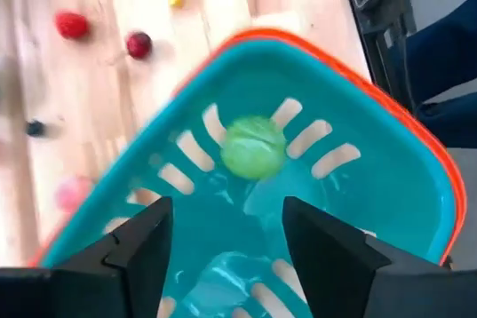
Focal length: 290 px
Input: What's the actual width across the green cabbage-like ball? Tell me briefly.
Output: The green cabbage-like ball: about 48 millimetres.
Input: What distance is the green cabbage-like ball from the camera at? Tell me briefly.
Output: I'd estimate 222 millimetres.
